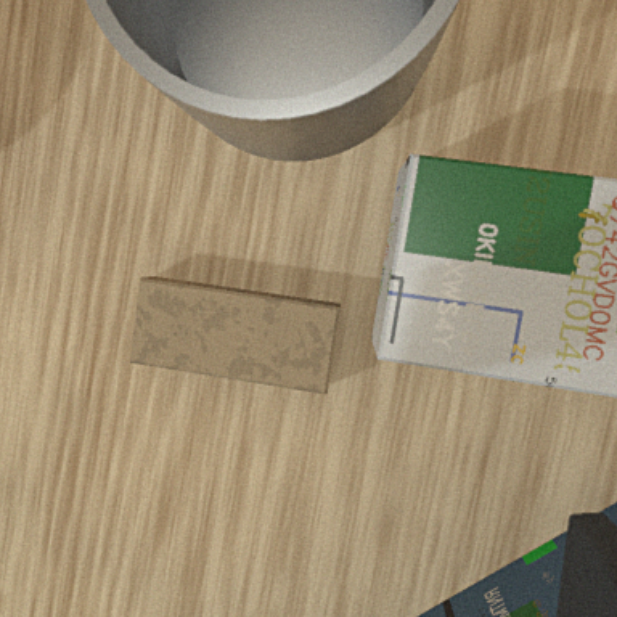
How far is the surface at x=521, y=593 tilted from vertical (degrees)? around 0 deg
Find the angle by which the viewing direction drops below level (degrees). around 84 deg
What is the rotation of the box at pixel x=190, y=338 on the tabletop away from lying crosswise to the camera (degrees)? around 8 deg
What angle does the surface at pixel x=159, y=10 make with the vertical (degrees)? around 1 deg
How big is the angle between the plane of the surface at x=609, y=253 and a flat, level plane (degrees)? around 0 deg
